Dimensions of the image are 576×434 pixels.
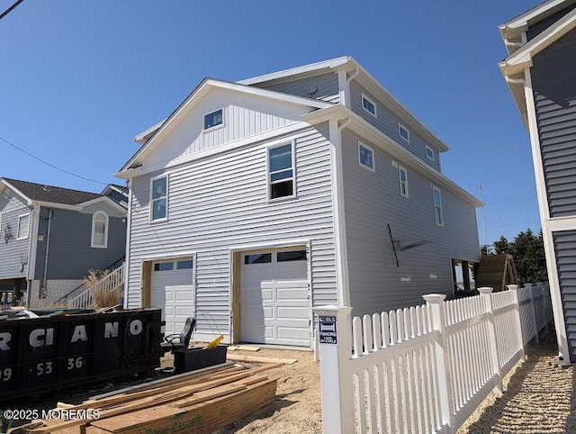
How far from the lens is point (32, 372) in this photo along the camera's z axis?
5.48 m

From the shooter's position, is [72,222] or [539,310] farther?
[72,222]

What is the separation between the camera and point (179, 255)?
12219 mm

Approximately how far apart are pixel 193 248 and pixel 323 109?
18.7 ft

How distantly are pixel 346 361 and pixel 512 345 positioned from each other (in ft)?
18.9

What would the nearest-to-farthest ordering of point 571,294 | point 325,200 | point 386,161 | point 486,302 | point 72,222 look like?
point 486,302
point 571,294
point 325,200
point 386,161
point 72,222

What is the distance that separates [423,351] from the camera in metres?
3.62

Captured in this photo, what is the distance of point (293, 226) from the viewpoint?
9844 millimetres

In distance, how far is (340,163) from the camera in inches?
368

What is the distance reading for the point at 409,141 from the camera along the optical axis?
49.2 feet

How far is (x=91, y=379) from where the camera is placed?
239 inches

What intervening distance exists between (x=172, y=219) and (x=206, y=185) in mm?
1809

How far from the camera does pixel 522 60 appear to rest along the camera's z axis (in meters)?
7.66

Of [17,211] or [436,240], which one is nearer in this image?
[436,240]

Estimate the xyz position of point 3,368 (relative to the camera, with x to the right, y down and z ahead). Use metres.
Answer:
(-3.84, 2.04, 5.24)

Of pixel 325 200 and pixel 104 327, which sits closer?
pixel 104 327

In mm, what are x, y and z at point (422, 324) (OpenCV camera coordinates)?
(1291, 1032, 3729)

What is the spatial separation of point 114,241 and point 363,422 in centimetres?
2153

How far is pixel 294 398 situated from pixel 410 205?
30.6ft

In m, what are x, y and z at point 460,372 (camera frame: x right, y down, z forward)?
(1.92, 1.73, 4.32)

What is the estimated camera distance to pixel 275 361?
315 inches

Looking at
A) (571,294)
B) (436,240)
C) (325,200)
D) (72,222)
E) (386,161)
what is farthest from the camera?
(72,222)

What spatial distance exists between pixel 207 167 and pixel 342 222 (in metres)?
5.07
